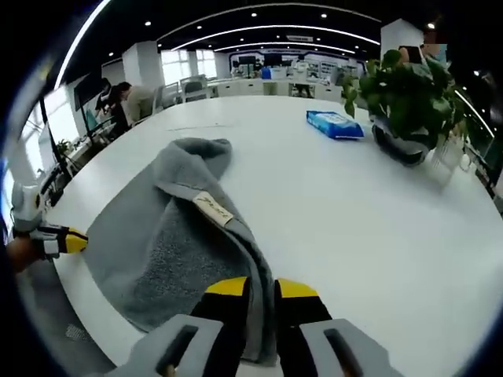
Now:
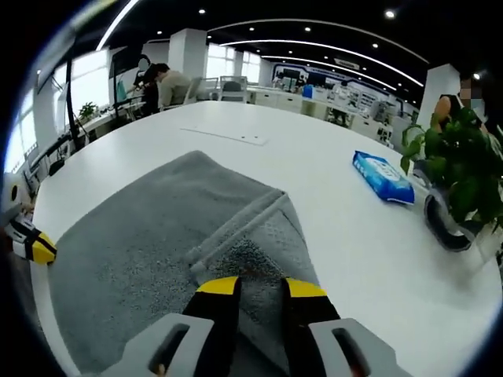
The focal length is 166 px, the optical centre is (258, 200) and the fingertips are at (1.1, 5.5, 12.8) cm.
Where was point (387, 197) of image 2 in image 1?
[335, 135]
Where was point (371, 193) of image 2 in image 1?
[323, 137]
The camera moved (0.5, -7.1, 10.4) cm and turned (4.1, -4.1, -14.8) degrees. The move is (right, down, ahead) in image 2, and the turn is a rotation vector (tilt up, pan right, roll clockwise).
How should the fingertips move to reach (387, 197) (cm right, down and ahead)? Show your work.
Match in image 1: (335, 135)
Lens distortion: too large to triangulate
Depth ≈ 24.5 cm
Right of the camera ≈ 24.5 cm
Down from the camera ≈ -0.5 cm
Offset = (right, down, depth) - fingertips = (24.5, -0.5, 24.5) - (1.1, 5.5, 12.8) = (23.4, -6.0, 11.7) cm
If I closed now, would that point be between the fingertips? no
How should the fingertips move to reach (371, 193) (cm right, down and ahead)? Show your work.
Match in image 1: (323, 137)
Lens distortion: too large to triangulate
Depth ≈ 26.5 cm
Right of the camera ≈ 21.6 cm
Down from the camera ≈ -1.3 cm
Offset = (right, down, depth) - fingertips = (21.6, -1.3, 26.5) - (1.1, 5.5, 12.8) = (20.5, -6.8, 13.7) cm
If I closed now, would that point be between the fingertips? no
